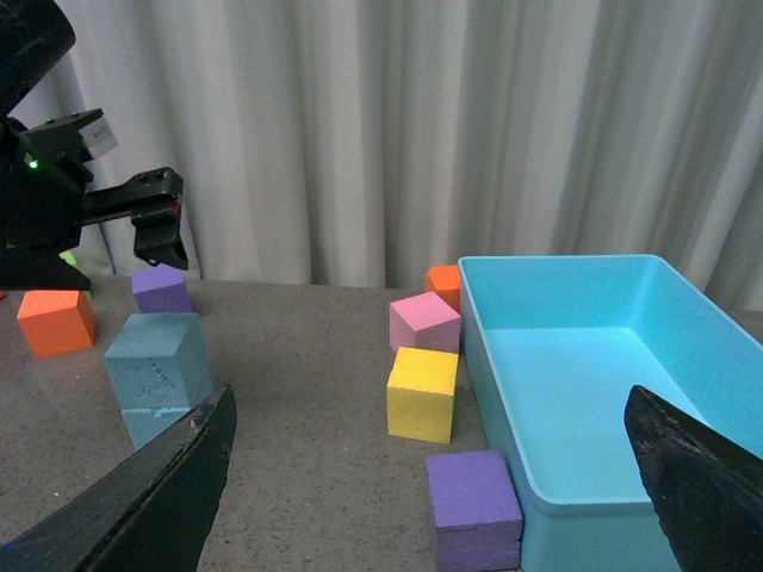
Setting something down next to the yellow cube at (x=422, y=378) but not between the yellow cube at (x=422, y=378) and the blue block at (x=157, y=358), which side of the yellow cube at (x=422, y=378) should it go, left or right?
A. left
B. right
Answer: B. right
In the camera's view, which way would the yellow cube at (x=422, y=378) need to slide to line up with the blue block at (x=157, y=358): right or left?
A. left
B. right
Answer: A. left
